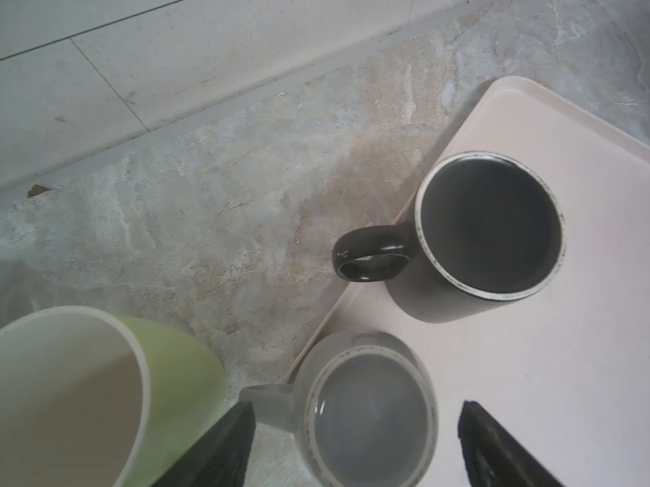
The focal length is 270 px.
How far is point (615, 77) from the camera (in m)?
0.310
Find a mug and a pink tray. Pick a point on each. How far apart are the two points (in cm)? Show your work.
Mug: pixel (471, 252), depth ≈ 13.6 cm
Pink tray: pixel (598, 366), depth ≈ 21.5 cm
Difference in the image plane ≈ 15.8 cm
Depth difference = 21.5 - 13.6 = 7.9 cm
Total distance = √(difference in the image plane² + depth difference²) = √(15.8² + 7.9²) = 17.7 cm
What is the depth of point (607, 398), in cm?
20.8
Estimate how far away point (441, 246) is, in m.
0.136
